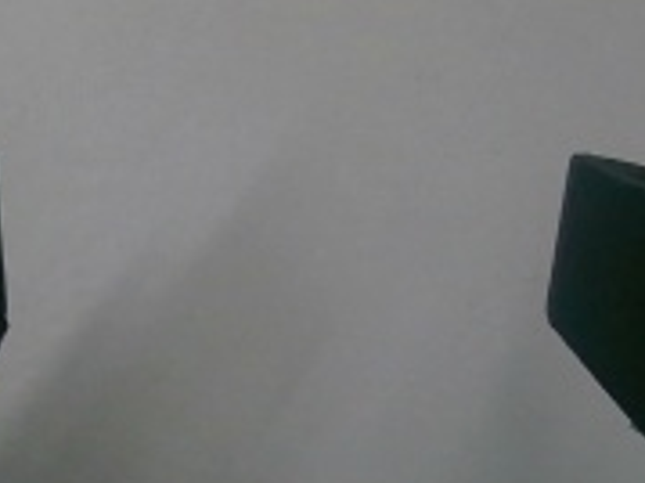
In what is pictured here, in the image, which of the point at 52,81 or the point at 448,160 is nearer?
the point at 52,81

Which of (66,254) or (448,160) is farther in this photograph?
(448,160)

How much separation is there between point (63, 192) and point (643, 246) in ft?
0.331

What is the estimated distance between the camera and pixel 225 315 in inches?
5.75

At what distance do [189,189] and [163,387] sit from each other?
0.040 m

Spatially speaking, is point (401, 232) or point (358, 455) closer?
point (358, 455)

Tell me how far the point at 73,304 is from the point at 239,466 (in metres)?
0.041

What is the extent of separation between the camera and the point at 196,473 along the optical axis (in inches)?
5.22

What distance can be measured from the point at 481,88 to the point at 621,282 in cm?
10.0

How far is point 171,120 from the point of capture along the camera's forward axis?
0.525 feet

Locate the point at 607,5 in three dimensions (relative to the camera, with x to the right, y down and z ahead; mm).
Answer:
(73, -62, 214)

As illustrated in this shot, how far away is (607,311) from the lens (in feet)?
0.325

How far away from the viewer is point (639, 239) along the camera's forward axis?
94 millimetres

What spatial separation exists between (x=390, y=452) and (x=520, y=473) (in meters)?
0.024

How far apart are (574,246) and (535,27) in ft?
0.374

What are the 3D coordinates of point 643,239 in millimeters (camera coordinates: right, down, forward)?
(35, 0, 93)

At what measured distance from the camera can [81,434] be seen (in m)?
0.129

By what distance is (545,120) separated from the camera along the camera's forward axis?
7.45 inches

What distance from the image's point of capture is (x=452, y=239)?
16.8 cm

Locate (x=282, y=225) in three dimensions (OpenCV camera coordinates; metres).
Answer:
(-0.008, -0.003, 0.157)

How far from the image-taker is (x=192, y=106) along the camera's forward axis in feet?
0.536
